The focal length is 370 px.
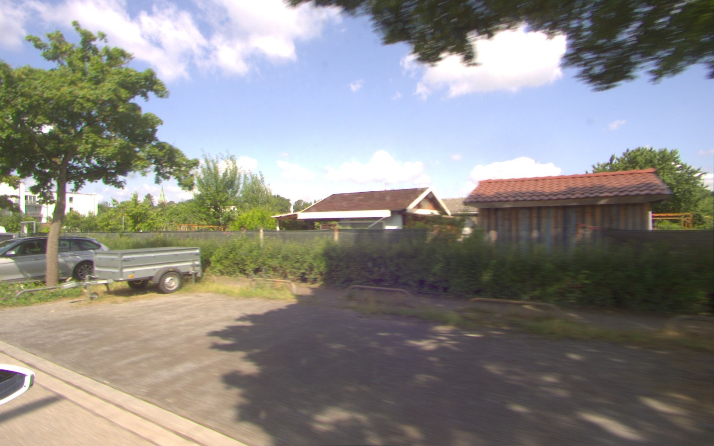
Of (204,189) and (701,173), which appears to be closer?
(204,189)

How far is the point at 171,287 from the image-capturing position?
9.19 meters

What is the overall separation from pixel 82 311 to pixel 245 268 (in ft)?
17.7

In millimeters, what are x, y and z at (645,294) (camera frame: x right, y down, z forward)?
(5304, 1149, 6735)

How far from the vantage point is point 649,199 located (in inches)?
337

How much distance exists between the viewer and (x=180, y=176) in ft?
35.5

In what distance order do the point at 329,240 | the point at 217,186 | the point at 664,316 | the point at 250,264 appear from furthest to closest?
1. the point at 217,186
2. the point at 250,264
3. the point at 329,240
4. the point at 664,316

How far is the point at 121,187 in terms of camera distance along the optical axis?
10.9 m

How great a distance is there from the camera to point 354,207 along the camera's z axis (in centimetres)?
1334

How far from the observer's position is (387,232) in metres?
10.3

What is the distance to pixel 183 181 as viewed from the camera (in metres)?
10.6

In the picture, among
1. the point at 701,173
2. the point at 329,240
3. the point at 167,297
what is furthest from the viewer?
the point at 701,173

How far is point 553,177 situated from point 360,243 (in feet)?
21.5

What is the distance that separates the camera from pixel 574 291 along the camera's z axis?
7199 mm

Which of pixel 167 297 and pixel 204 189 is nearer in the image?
pixel 167 297

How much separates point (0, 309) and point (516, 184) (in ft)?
43.8

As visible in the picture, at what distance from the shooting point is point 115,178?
1063cm

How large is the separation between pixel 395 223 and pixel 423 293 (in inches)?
156

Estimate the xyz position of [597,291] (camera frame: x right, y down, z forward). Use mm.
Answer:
(4635, 1153, 7068)

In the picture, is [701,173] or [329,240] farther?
[701,173]

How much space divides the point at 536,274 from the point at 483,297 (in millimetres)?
1195

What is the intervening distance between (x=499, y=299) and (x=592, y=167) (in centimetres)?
4275

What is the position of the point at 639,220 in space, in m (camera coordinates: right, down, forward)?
(6.92, -0.21, 8.96)
